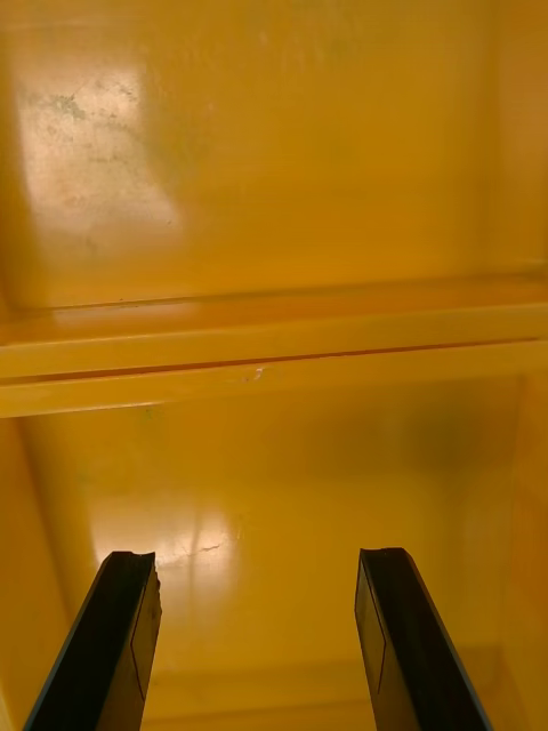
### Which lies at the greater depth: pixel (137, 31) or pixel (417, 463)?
Pixel (417, 463)

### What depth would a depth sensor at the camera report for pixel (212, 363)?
Approximately 19 centimeters

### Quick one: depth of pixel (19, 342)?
Approximately 19 centimeters

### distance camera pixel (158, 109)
Approximately 22 centimeters

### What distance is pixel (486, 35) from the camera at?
Approximately 22 centimeters

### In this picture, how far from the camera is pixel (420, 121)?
Approximately 23 centimeters

